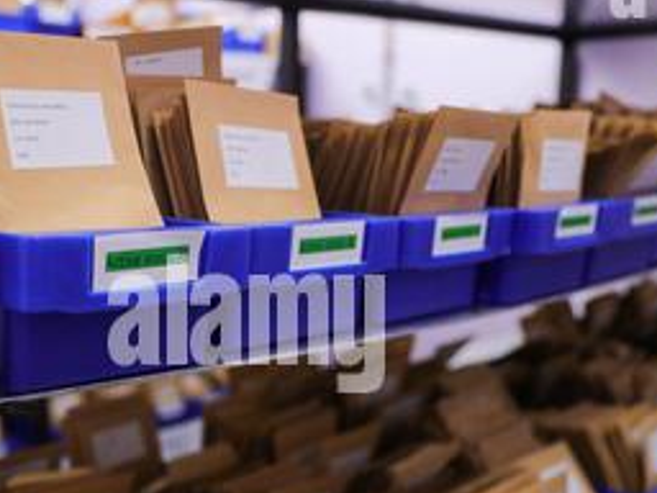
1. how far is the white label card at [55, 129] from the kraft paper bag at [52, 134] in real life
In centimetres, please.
0.5
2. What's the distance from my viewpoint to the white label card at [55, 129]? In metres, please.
0.803
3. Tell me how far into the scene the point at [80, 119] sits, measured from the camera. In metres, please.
0.819
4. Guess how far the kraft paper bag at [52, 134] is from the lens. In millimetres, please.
801
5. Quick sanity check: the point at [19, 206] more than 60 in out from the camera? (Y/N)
N.
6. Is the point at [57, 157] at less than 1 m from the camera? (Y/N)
Y.
